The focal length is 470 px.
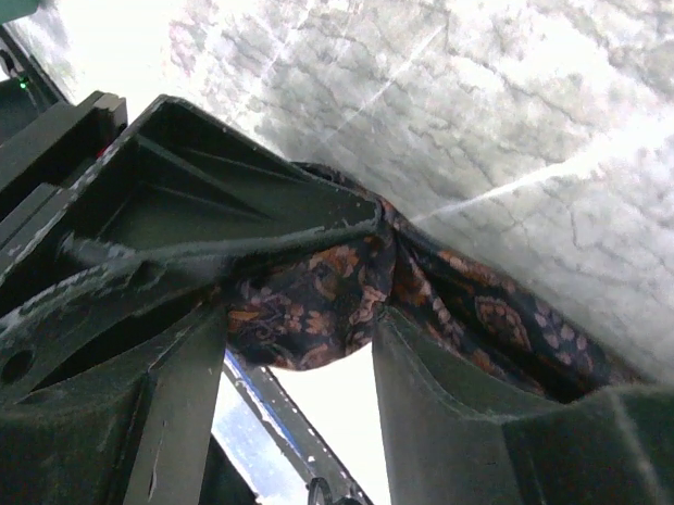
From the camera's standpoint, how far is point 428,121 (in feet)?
0.43

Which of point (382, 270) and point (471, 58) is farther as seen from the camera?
point (382, 270)

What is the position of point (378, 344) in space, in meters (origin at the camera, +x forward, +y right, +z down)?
(0.127, 0.011, 0.025)

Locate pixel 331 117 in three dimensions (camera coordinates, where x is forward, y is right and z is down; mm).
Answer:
(162, -2, -46)

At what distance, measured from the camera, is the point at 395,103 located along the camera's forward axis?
137mm

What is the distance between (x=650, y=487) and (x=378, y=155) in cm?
13.1

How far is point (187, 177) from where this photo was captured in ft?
0.46

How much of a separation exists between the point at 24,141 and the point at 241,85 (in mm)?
93

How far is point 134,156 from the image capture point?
0.14m

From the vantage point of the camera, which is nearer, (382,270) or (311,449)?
(382,270)

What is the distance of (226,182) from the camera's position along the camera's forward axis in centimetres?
15.2

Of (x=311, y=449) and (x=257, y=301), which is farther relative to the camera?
(x=311, y=449)

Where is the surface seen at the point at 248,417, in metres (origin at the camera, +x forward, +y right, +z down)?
(0.499, -0.095, 0.176)

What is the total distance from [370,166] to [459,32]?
2.20 inches

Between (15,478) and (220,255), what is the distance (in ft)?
0.27

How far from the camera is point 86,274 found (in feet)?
0.35

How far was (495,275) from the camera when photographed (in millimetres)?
137

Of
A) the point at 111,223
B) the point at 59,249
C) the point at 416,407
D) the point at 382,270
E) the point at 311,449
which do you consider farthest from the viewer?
the point at 311,449

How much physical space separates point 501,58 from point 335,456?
31.7cm

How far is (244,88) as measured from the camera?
19.4 centimetres

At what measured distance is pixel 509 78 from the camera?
108 millimetres

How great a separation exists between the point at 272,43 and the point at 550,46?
0.10 meters

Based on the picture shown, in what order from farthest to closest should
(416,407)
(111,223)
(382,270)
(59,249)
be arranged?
(382,270)
(111,223)
(59,249)
(416,407)
